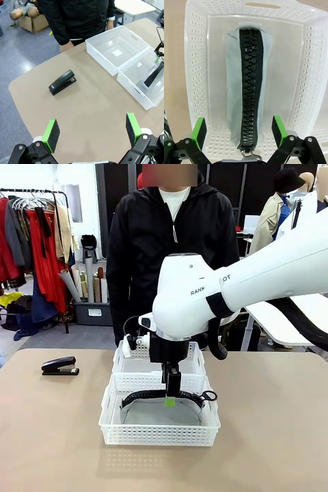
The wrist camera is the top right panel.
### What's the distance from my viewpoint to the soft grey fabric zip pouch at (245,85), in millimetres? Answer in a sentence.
Looking through the camera, the soft grey fabric zip pouch at (245,85) is about 147 millimetres away.

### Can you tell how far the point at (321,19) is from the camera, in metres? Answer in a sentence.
The point at (321,19) has a depth from the camera of 0.160 metres.

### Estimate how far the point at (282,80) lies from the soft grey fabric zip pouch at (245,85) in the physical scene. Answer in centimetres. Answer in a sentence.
Between the soft grey fabric zip pouch at (245,85) and the point at (282,80), the distance is 12.4 centimetres.

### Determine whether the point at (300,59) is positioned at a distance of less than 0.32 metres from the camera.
Yes

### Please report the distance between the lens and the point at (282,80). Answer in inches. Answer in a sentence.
The distance from the camera to the point at (282,80) is 9.7 inches.

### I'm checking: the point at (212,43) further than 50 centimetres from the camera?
No

